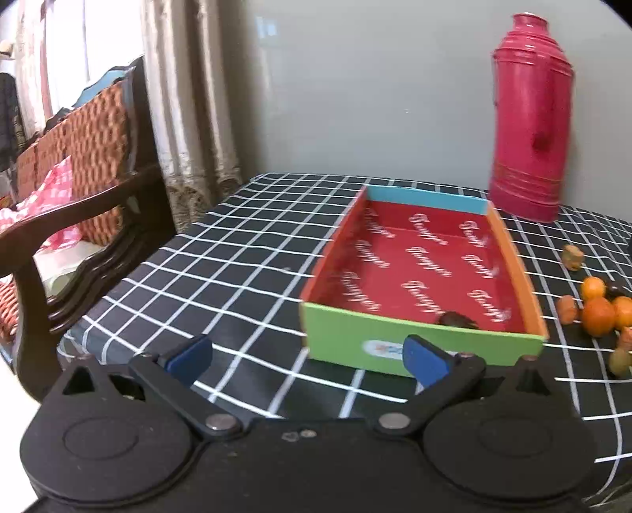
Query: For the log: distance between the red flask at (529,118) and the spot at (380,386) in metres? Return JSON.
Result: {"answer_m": 0.422}
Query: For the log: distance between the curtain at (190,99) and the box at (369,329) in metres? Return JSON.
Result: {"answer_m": 0.599}
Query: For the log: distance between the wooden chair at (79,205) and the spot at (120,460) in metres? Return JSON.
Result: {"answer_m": 0.621}
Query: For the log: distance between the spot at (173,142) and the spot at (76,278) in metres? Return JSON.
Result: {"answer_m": 0.391}
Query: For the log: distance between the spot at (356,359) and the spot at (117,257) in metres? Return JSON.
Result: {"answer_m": 0.666}
